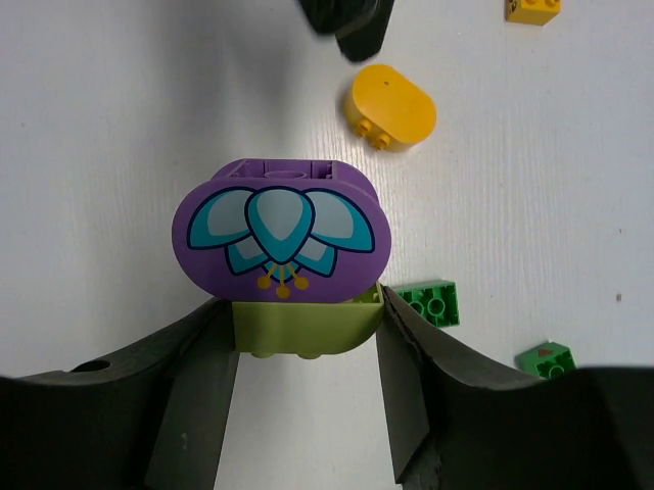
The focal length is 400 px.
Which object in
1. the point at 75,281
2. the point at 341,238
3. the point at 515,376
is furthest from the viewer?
the point at 75,281

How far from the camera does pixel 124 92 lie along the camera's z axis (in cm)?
27.6

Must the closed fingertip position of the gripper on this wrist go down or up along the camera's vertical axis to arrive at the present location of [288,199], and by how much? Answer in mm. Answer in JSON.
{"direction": "up", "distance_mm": 31}

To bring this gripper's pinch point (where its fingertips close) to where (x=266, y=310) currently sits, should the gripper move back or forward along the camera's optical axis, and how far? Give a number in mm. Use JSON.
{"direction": "back", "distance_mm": 26}

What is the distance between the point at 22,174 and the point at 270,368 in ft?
0.713

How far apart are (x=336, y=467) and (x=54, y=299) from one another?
0.238m

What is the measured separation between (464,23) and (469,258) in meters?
0.181

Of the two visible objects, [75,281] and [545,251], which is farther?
[545,251]

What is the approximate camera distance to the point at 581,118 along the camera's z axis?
1.050 ft

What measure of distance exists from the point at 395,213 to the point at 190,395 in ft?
0.773

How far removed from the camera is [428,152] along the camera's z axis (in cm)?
30.5

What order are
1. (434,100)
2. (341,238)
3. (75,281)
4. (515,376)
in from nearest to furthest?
(515,376), (341,238), (75,281), (434,100)

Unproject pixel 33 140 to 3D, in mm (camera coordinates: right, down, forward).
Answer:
(-201, -76, 270)

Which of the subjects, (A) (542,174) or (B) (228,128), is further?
(A) (542,174)

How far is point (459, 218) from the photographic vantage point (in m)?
0.310

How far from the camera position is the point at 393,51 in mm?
299

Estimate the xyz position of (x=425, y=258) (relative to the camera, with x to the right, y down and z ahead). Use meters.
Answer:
(0.075, 0.006, 0.308)

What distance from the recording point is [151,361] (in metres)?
0.079

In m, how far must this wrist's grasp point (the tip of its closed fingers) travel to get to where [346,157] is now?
0.172

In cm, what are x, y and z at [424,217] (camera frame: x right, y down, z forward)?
(7.4, -2.5, 30.6)

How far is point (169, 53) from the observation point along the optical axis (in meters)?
0.279

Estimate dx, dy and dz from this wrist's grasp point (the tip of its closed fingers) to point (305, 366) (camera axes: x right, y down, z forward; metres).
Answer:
(-0.010, 0.070, 0.149)

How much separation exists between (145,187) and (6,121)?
3.91 inches

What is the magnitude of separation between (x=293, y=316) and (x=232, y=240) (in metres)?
0.030

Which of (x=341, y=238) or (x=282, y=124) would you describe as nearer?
(x=341, y=238)

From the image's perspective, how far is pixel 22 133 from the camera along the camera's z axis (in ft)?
0.882

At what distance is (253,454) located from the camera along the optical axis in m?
0.295
